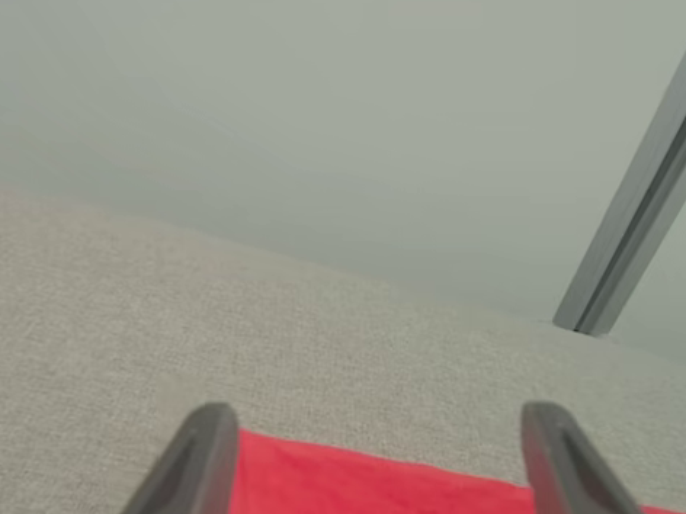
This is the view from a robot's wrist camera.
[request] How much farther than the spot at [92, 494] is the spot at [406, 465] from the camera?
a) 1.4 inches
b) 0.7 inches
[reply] a) 1.4 inches
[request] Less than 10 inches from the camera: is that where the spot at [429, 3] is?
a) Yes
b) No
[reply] b) No
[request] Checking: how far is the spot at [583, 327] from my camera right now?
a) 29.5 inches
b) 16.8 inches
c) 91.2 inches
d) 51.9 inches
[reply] a) 29.5 inches
